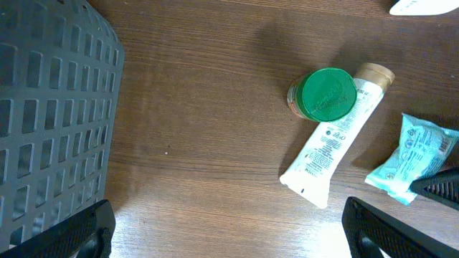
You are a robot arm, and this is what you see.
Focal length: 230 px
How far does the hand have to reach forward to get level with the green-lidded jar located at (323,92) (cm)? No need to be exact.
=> 20 cm
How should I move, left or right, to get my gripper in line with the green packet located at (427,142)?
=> Right
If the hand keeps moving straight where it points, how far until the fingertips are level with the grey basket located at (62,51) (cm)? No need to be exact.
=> 14 cm
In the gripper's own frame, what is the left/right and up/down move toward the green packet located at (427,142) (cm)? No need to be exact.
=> 27 cm right, 8 cm down
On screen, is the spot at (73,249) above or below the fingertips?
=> Below
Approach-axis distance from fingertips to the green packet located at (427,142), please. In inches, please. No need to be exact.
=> 8 in
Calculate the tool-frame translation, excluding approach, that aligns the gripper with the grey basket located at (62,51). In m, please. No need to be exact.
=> 0.15 m left, 0.04 m up
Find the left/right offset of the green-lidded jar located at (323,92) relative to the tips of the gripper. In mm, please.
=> 110 mm right
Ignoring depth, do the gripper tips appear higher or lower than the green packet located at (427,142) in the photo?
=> Lower
